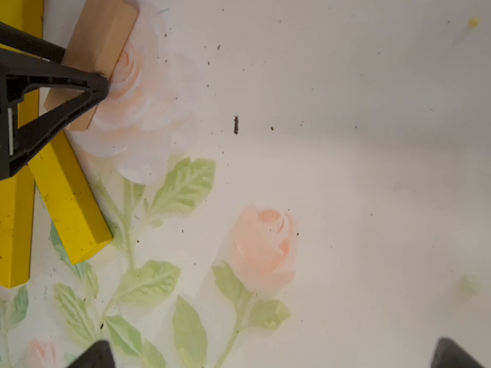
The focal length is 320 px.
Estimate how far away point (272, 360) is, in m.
0.194
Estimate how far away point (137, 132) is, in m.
0.225
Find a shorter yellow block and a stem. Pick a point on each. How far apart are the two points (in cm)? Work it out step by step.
Shorter yellow block: at (66, 193), depth ≈ 22.9 cm
Stem: at (239, 311), depth ≈ 20.0 cm
Offset across the image ≈ 14.2 cm
Depth offset = 22.9 - 20.0 = 2.9 cm
Distance = √(offset across the image² + depth offset²) = √(14.2² + 2.9²) = 14.5 cm
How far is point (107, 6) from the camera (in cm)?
21.8
